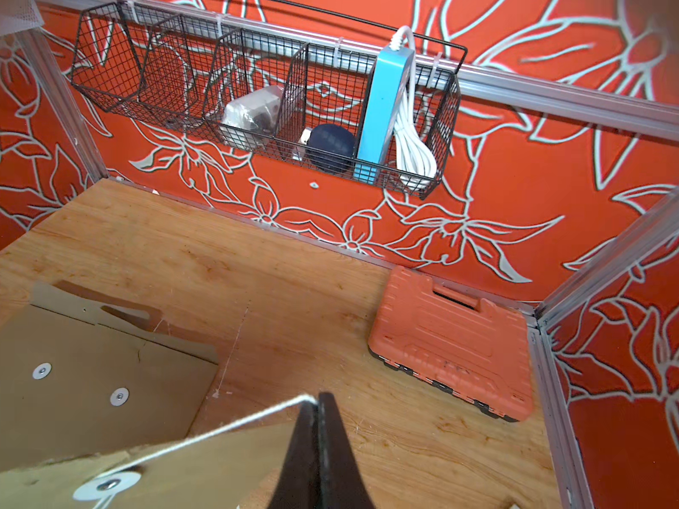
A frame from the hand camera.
Input: What is the Euclidean distance between pixel (320, 376) and pixel (166, 377)? Report lengths in centimetres. Answer in a sentence.
Output: The real-world distance between pixel (320, 376) and pixel (166, 377) is approximately 26.1 cm.
Input: Tell me the distance from the viewpoint to pixel (100, 281). Report lengths in centimetres. Answer in a sentence.
Output: The range from the camera to pixel (100, 281) is 54.9 cm.
Input: Estimate how far from the lens pixel (89, 81) is. Report lengths in centimetres. Answer in a sentence.
Output: The camera's distance to pixel (89, 81) comes out to 57.0 cm.
Input: Work out how far pixel (532, 470) is from the camera's viewpoint. Report lengths in centimetres. Answer in a sentence.
Output: The estimated depth of pixel (532, 470) from the camera is 47.7 cm.
Input: Depth estimate for pixel (622, 184), please. Report lengths in centimetres. Answer in a sentence.
Output: The camera's distance to pixel (622, 184) comes out to 52.1 cm.
